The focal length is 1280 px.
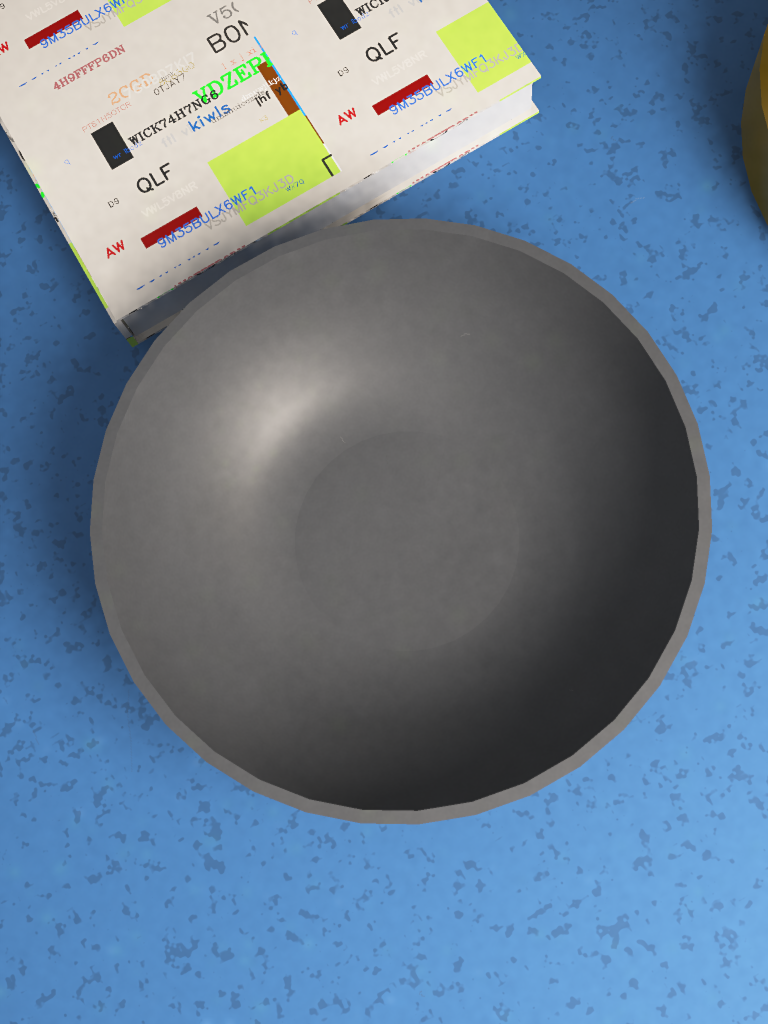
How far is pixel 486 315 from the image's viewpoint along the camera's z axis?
13.31 inches

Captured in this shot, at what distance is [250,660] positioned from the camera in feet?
1.086

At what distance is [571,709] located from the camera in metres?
0.309

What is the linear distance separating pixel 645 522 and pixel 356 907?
122 mm

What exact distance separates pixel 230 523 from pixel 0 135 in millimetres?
146

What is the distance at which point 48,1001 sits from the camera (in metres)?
0.328

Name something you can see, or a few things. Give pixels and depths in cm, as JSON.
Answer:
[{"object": "bowl", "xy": [401, 521], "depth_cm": 34.5}]

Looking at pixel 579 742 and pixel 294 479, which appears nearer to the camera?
pixel 579 742

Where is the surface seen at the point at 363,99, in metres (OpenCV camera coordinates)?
(-0.006, -0.116, 0.359)

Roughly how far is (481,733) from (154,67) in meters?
0.209

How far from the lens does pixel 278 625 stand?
1.117 feet

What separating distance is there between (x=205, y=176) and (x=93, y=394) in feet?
0.227

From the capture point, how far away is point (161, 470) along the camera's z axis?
33.2cm

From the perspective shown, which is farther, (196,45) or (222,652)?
(196,45)

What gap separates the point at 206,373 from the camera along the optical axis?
1.100 ft

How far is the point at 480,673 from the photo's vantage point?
333 mm

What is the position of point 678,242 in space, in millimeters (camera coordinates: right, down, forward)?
(83, -76, 361)

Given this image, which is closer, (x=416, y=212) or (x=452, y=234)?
(x=452, y=234)
